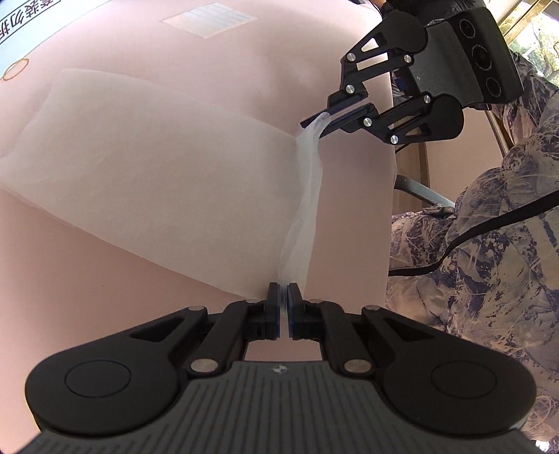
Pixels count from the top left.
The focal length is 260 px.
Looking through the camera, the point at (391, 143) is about 7.0 in away.
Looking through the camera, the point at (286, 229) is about 7.6 in away.
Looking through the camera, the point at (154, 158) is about 7.0 in away.
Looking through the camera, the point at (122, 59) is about 8.0 in away.
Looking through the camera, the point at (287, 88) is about 9.9 in away.
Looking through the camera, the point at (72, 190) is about 5.8 in away.
